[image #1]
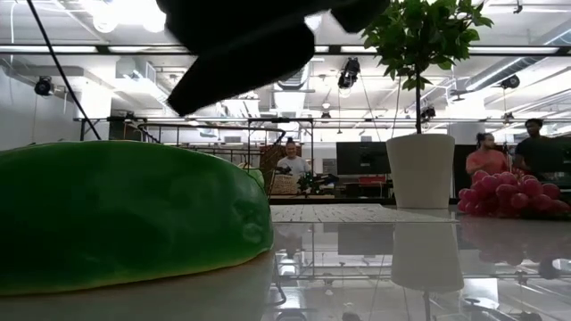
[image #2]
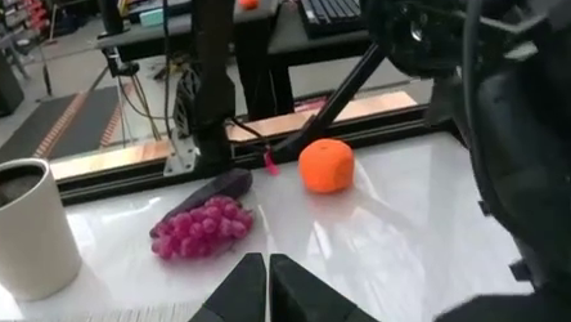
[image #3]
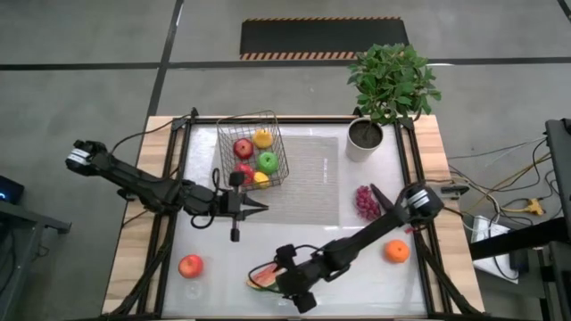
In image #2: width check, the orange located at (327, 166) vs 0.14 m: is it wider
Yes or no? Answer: No
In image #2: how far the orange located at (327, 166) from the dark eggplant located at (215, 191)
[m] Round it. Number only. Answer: 0.15
